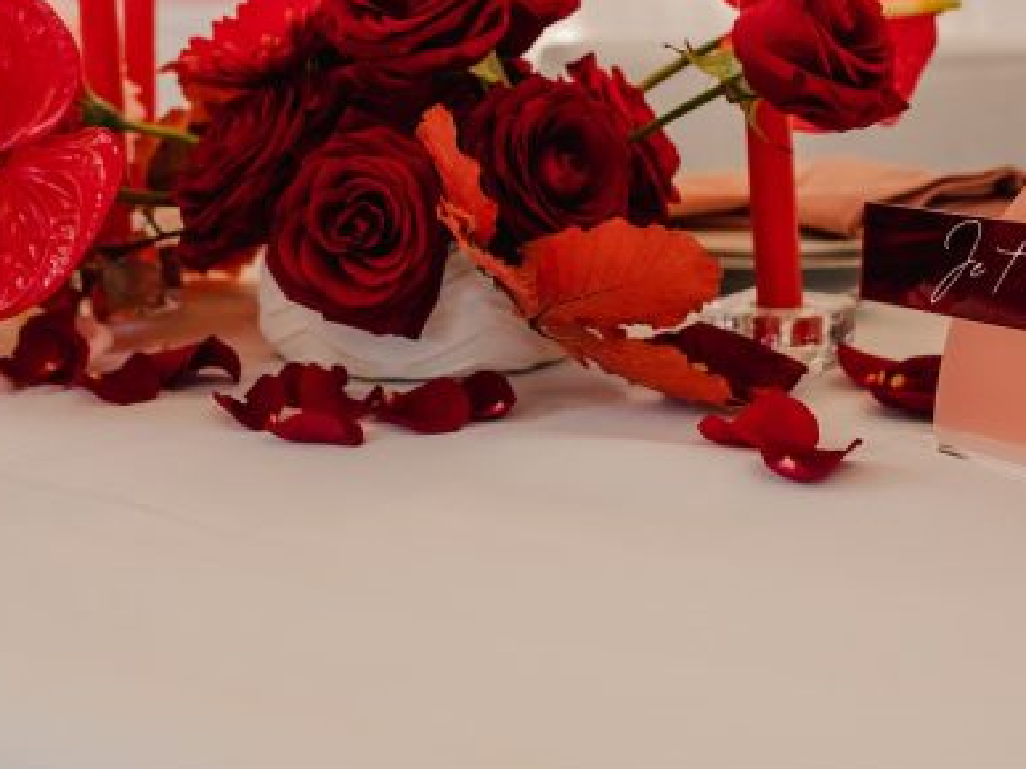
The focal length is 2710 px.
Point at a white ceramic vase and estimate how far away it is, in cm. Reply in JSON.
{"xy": [428, 356], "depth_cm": 112.5}
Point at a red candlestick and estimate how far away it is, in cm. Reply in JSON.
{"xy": [767, 123], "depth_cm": 112.1}
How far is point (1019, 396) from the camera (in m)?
1.019
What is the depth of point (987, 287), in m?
1.025
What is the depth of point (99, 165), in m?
1.077
